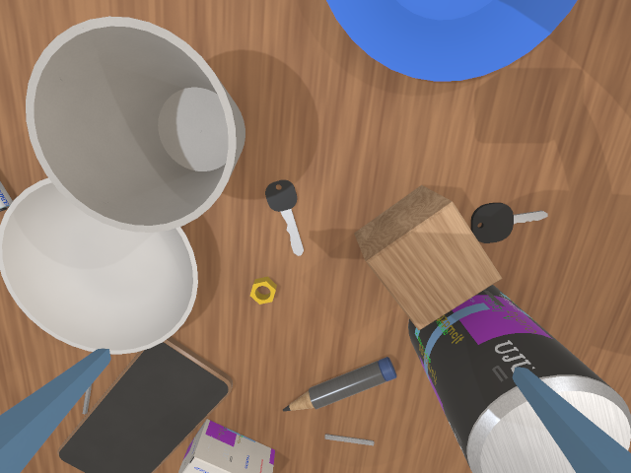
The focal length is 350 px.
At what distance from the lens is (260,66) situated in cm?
20.6

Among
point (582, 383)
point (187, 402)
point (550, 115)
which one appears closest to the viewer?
point (582, 383)

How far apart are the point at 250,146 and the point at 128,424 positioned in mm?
237

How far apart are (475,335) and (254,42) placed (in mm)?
205

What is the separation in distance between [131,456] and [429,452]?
9.77 inches

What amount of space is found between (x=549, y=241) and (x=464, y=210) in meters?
0.066

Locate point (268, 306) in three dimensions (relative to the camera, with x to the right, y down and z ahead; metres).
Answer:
(-0.034, 0.051, 0.255)

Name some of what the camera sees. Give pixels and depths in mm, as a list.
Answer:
- marker (345, 385): 259 mm
- key (284, 206): 229 mm
- cup (132, 124): 188 mm
- block (426, 255): 186 mm
- can (487, 391): 158 mm
- bowl (94, 274): 241 mm

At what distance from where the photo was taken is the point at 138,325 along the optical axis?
24.3 cm

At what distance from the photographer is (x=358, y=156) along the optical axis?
0.223 meters

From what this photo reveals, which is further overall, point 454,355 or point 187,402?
point 187,402

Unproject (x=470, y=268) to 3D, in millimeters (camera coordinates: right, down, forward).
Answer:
(84, 17, 189)

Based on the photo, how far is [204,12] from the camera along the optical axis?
7.77 inches

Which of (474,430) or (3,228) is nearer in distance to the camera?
(474,430)

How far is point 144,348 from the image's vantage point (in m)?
0.234

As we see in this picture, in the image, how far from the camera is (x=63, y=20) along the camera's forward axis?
19.8 cm

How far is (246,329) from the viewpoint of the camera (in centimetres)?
26.0

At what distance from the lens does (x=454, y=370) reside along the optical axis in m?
0.183
